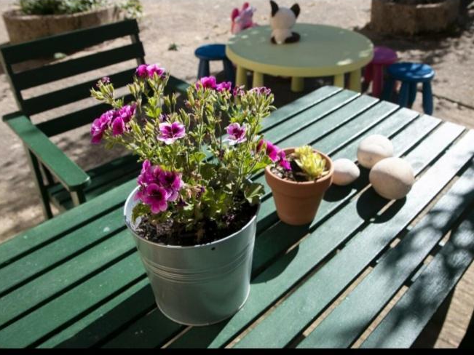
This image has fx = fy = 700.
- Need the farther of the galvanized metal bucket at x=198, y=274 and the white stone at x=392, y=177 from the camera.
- the white stone
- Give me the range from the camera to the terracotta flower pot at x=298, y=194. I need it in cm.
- 128 centimeters
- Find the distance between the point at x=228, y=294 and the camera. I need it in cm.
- 116 centimeters
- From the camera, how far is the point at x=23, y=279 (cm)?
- 123 centimeters
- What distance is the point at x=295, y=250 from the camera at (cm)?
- 129 centimeters
